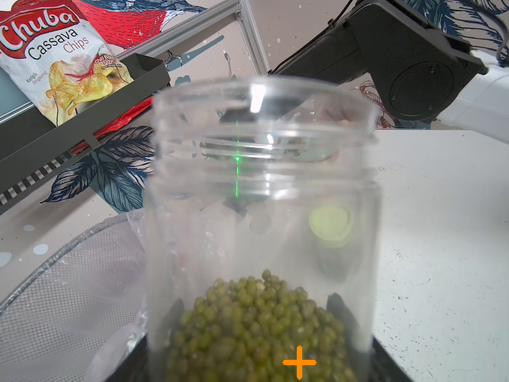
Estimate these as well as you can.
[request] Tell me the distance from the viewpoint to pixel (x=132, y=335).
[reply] Its depth is about 13.8 cm.
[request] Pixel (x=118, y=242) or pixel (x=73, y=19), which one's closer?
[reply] Pixel (x=118, y=242) is nearer the lens.
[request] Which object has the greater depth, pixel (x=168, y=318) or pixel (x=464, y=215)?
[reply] That's pixel (x=464, y=215).
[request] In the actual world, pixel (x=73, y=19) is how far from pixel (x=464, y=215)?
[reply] Just about 77.9 cm.
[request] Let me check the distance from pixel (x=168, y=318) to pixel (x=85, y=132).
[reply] Roughly 40.3 cm in a straight line.
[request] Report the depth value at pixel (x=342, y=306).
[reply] Approximately 32.1 cm.
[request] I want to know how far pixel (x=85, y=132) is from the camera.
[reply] Close to 36.0 cm.
